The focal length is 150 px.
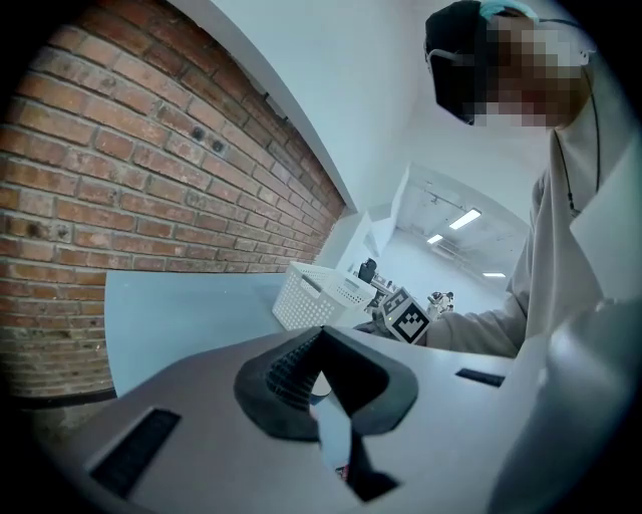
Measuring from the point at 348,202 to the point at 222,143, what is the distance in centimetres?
94.4

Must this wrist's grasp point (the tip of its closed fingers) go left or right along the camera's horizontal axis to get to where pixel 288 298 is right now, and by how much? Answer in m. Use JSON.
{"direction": "left", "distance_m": 0.118}

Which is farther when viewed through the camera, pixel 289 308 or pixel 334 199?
pixel 334 199

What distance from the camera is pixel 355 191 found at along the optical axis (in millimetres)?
999

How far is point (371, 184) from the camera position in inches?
47.12

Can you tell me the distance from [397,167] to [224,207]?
1.408 meters

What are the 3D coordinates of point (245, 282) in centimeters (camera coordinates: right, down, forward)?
(-34.2, 13.2, 63.4)

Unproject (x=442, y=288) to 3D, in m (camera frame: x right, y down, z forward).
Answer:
(5.217, 1.516, 5.406)

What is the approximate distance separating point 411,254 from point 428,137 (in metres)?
5.750

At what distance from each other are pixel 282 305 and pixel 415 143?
73.25 inches

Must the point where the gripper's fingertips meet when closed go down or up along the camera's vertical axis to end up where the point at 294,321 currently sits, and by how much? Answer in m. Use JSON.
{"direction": "down", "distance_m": 0.171}

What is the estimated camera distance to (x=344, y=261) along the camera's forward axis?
4.707ft

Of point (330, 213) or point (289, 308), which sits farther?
point (330, 213)

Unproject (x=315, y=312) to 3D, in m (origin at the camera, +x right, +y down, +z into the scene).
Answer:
(-0.017, 0.174, 0.426)

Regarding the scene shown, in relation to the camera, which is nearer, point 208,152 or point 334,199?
point 208,152

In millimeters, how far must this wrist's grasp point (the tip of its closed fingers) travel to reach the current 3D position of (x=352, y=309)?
332

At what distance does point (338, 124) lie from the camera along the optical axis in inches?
20.68

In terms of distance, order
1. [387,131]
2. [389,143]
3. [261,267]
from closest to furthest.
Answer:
[261,267], [387,131], [389,143]

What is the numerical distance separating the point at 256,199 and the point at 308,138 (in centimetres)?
32.9

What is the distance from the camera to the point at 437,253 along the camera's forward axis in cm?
561.5

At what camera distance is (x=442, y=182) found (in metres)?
1.217

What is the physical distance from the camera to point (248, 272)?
733mm

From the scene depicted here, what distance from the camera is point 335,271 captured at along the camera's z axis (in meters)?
0.791

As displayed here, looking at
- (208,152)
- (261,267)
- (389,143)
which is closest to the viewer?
(208,152)

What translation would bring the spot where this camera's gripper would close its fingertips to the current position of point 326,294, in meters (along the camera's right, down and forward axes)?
(0.006, 0.060, 0.297)

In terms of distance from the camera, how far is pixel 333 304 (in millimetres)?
395

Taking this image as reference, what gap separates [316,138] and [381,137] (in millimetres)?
740
